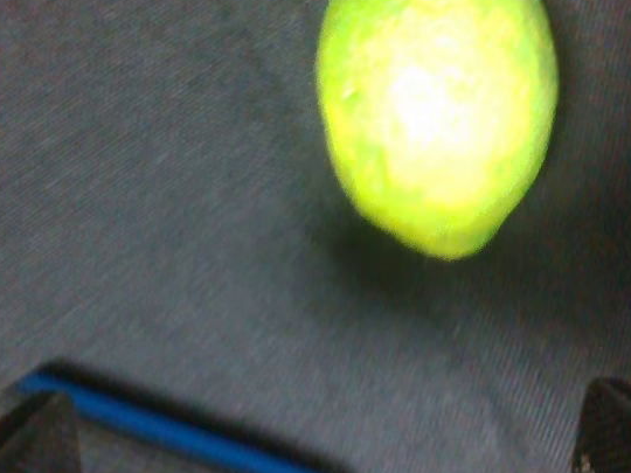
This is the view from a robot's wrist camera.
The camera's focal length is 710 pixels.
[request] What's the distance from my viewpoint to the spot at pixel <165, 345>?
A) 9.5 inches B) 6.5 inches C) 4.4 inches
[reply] A
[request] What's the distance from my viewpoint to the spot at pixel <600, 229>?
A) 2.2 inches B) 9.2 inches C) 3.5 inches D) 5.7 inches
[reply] B
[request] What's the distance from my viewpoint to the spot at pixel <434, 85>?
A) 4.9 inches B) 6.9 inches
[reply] B
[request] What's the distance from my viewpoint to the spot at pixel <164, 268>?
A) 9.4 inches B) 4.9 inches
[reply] A
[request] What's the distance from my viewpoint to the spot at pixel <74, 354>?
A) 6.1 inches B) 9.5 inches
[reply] B
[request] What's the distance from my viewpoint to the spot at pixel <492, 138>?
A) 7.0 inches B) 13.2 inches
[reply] A
